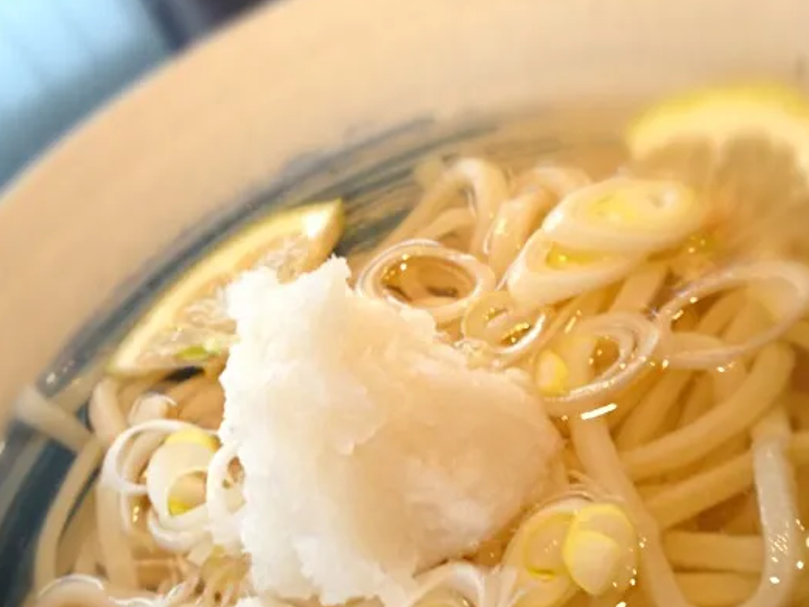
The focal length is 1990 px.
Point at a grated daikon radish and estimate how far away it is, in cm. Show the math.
Position in the image: (367, 439)
Edge pixels: (231, 315), (483, 539)
Span in the image = √((483 - 231)² + (539 - 315)²) = 337 px
Actual span ≈ 4.7 cm
Depth = focal length × actual span / span in the image = 1990 × 4.7 / 337 = 27.8 cm
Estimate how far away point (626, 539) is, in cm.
28.1
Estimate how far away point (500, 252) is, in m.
0.320
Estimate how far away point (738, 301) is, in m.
0.304
